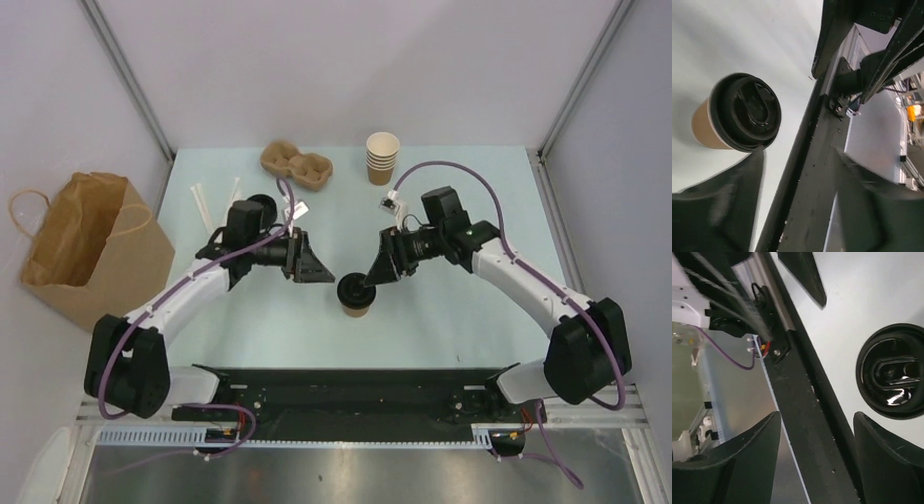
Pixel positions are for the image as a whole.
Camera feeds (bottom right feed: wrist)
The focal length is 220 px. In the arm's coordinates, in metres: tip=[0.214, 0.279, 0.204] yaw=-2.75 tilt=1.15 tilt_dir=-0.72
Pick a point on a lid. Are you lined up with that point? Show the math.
Lid: at (902, 378)
Going straight down, the gripper lands at: (881, 411)
Offset right in the image ≈ 0.023 m
Offset up in the image ≈ 0.029 m
Image right, in the arm's axes = (cos(yaw), sin(yaw)) = (cos(-2.75), sin(-2.75)) = (-0.924, -0.382)
Image up, in the arm's axes = (-sin(yaw), cos(yaw)) = (0.382, -0.924)
Move = offset right * image right + offset up * image up = 0.023 * (-0.924, -0.382) + 0.029 * (0.382, -0.924) = (-0.010, -0.036) m
Target = tip + move = (0.214, 0.279) + (-0.010, -0.036) = (0.204, 0.243) m
Length of the move = sqrt((-0.010)^2 + (-0.036)^2) = 0.037 m
Lined up (within 0.02 m)? 0.037 >= 0.02, so no
